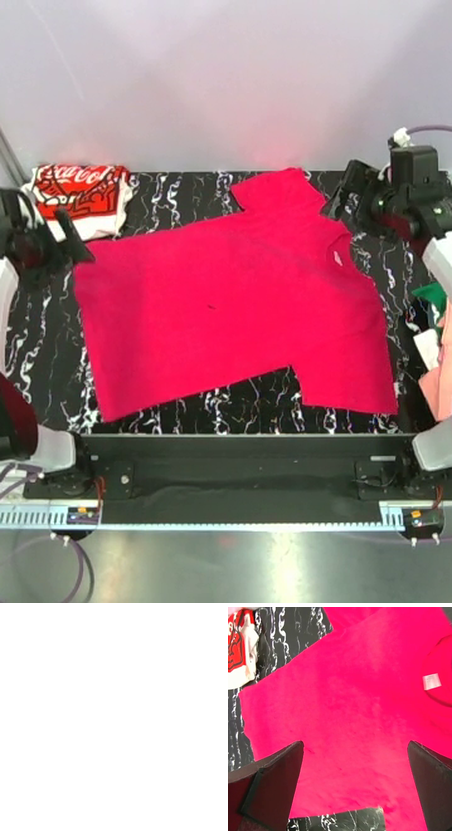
How far ahead, along the approach direction, is the crimson tee seen at (365, 714) from the gripper fingers in meters? 0.190 metres
State whether the crimson tee seen at (365, 714) appears left or right of the gripper. right
